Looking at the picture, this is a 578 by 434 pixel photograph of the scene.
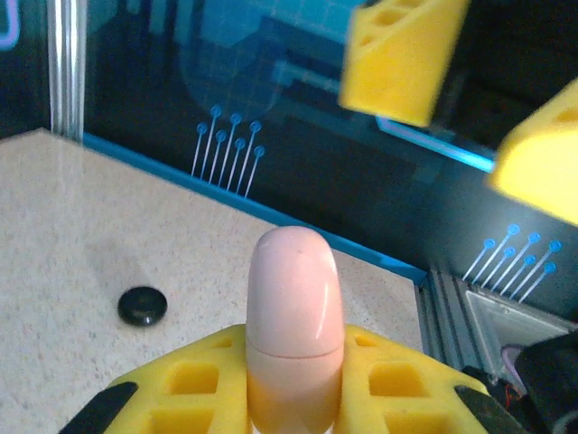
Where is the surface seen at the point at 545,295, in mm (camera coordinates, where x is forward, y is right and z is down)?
(616, 454, 139)

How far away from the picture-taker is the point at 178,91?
0.600 meters

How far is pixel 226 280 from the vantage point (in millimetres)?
454

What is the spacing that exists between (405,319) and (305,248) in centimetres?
47.6

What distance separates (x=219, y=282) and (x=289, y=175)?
0.251m

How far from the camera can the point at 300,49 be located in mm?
528

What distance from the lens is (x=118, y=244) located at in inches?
17.58

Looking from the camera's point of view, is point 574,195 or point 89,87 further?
point 89,87

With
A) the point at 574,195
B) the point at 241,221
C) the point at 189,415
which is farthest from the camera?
the point at 241,221

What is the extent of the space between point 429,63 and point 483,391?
0.114 metres

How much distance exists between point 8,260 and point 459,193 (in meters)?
0.618

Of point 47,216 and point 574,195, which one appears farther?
point 47,216

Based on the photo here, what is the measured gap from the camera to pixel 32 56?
0.556 m

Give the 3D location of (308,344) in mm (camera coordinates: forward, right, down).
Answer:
(64, 4, 23)

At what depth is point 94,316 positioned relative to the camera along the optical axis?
0.352m

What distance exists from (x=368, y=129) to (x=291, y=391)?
537 millimetres

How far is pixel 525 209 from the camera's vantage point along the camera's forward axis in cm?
55.7

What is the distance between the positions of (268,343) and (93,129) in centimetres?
73.8

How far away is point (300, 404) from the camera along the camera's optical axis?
0.065 meters

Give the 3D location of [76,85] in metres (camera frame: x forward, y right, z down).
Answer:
(0.616, -0.376, -0.232)

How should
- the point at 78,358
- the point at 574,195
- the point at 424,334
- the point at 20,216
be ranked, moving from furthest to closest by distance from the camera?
the point at 424,334
the point at 20,216
the point at 78,358
the point at 574,195

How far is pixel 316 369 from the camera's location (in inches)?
2.50
